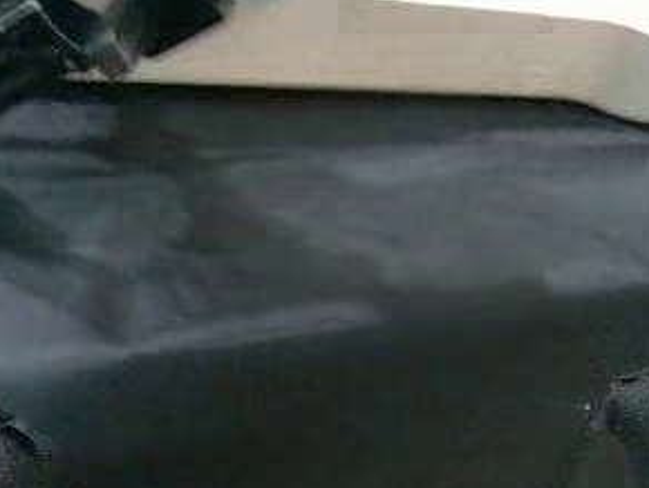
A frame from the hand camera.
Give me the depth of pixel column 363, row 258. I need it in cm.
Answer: 27.7 centimeters
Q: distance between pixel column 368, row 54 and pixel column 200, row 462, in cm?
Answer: 19.5 centimeters
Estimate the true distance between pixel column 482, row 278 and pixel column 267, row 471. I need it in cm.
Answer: 9.1 centimeters
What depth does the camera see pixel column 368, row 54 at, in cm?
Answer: 36.8 centimeters
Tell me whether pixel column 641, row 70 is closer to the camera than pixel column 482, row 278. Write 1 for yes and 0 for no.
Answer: 0
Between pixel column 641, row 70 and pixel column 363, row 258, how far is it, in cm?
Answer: 22.0 centimeters
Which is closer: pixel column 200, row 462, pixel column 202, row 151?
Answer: pixel column 200, row 462
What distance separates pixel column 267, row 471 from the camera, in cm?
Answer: 24.7 centimeters
